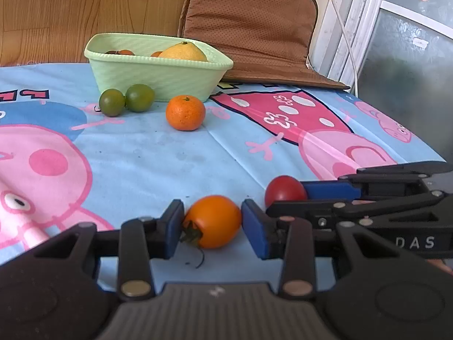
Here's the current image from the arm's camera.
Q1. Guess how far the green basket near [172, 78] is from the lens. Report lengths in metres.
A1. 0.294 m

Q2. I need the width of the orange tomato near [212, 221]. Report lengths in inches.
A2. 1.2 in

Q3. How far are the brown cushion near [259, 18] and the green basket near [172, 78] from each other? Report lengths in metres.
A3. 0.378 m

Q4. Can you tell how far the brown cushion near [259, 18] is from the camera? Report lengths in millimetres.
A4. 571 mm

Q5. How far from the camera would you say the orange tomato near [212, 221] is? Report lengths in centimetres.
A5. 14.3 cm

